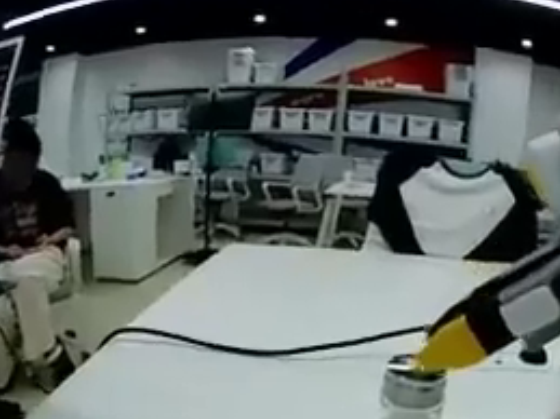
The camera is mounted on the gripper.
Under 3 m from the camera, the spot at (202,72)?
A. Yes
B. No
B
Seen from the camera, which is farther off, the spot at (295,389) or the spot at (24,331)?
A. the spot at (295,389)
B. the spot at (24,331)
B
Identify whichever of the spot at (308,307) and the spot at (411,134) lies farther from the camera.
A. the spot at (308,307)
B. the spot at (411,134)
B
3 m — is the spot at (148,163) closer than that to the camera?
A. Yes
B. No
B
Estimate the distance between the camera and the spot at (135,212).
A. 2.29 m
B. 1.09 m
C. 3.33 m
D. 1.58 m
C
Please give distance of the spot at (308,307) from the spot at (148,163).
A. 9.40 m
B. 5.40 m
B
